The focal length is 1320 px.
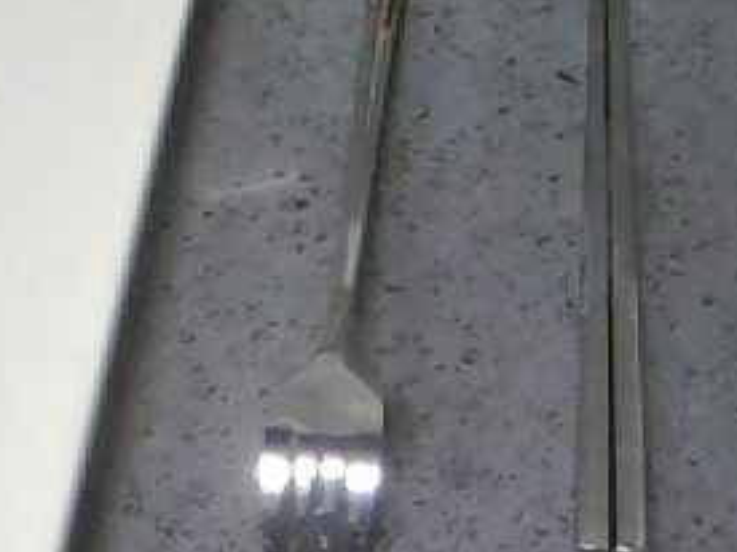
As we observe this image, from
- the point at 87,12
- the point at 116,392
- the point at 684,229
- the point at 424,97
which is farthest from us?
the point at 87,12

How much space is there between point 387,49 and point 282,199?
0.175ft

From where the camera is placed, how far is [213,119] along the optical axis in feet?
1.078

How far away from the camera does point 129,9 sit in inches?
13.84

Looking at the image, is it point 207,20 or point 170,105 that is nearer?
point 170,105

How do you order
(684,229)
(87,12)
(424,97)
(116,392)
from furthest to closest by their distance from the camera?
(87,12) → (424,97) → (684,229) → (116,392)

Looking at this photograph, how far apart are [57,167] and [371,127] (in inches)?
2.98

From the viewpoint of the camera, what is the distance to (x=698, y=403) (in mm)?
274

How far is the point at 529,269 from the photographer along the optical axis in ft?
0.975

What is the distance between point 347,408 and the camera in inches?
10.91

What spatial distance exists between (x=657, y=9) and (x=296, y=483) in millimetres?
163

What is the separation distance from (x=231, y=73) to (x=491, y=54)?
0.066 m

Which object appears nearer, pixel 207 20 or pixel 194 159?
pixel 194 159

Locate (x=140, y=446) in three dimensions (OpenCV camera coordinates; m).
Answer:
(-0.048, 0.035, 0.274)

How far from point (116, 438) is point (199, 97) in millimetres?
98

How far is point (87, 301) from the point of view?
0.295 metres

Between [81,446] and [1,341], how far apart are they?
4.2 centimetres

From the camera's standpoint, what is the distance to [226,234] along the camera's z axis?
0.307m

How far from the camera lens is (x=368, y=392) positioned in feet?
0.913

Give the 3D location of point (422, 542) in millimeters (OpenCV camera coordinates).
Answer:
(11, 53, 258)

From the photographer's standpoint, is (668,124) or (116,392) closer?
(116,392)

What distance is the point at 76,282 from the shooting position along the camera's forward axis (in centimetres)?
29.9

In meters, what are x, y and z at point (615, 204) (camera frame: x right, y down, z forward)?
(0.057, -0.016, 0.307)
